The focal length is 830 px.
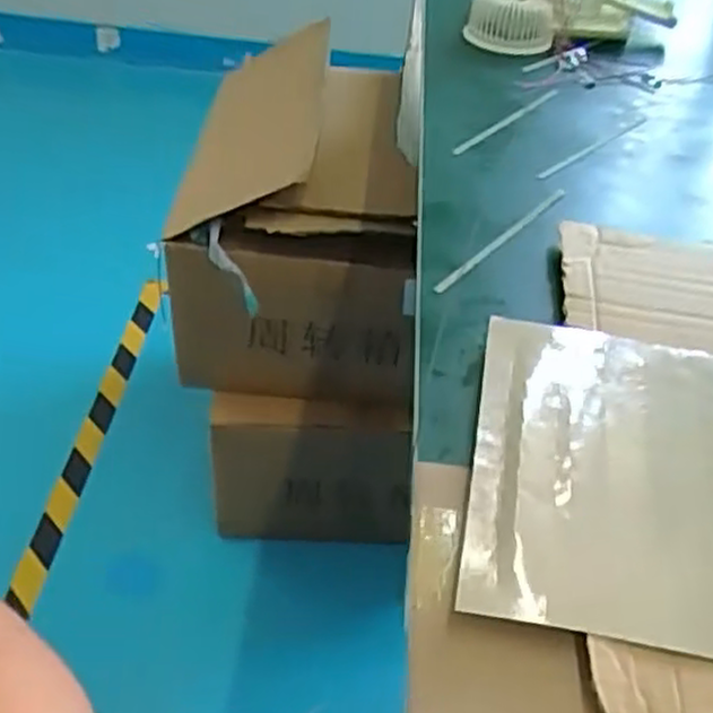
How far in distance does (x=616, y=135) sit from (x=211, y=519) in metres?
0.92

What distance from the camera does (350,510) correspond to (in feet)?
4.12

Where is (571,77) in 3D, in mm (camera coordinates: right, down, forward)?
(201, -259, 790)

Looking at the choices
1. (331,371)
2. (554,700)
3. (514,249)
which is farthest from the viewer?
(331,371)

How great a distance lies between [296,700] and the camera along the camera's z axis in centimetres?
123.5

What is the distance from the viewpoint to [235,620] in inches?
52.38

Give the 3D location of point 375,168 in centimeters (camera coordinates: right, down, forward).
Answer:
(2.3, -21.2, 96.7)

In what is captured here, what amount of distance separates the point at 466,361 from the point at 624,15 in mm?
552

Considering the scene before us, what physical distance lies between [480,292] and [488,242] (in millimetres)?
65

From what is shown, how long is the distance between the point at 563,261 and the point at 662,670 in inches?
11.41

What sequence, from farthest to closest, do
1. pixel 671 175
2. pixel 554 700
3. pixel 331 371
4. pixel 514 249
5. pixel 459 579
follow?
pixel 331 371
pixel 671 175
pixel 514 249
pixel 459 579
pixel 554 700

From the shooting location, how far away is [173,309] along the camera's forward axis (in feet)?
3.74

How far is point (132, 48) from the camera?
271.1 cm

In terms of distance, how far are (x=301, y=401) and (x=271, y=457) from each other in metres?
0.10

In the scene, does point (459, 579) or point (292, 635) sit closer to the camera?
point (459, 579)

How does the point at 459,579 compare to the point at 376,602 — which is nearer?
the point at 459,579

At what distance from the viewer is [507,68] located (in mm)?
808

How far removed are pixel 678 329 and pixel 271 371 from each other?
0.76 metres

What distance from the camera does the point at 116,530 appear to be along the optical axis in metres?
1.41

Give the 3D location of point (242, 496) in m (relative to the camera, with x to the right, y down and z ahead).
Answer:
(-0.179, 0.222, 1.305)

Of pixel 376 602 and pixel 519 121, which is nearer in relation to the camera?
pixel 519 121

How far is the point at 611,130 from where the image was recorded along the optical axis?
713 mm

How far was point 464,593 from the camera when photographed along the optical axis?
33.2 cm
